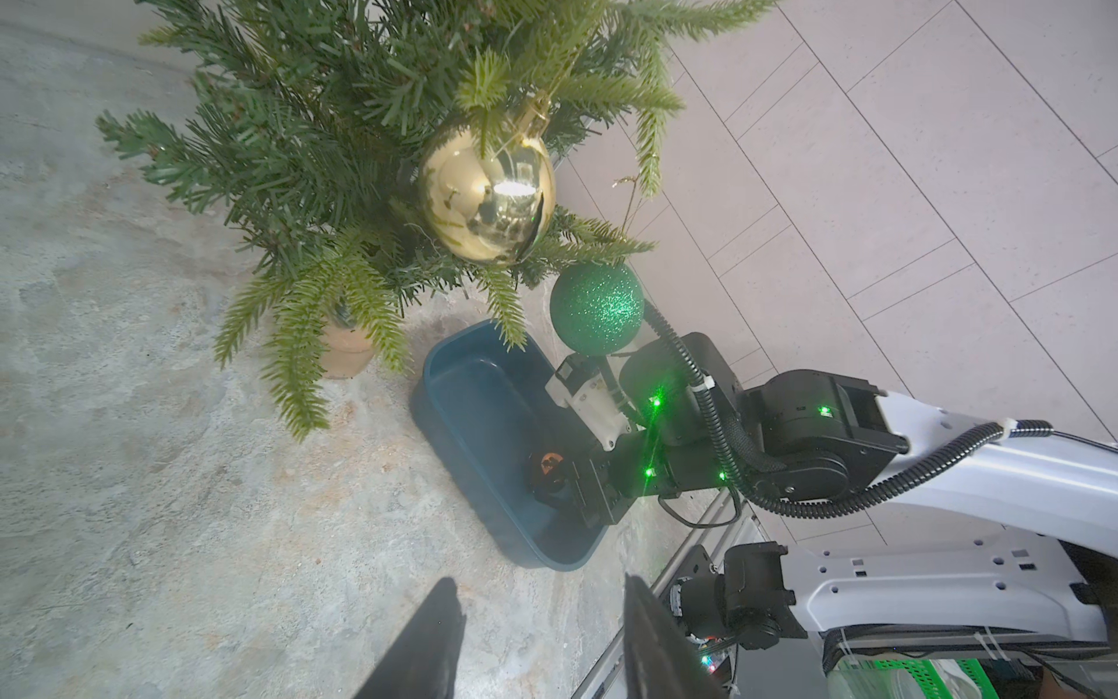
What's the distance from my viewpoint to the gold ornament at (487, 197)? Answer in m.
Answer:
Close to 0.152 metres.
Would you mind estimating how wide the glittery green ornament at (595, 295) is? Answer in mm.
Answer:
Something like 54 millimetres.
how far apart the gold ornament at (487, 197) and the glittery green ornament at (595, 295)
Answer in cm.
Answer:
Somewhere around 8.7 centimetres.
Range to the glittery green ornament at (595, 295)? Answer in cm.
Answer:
I'd estimate 21.8 centimetres.
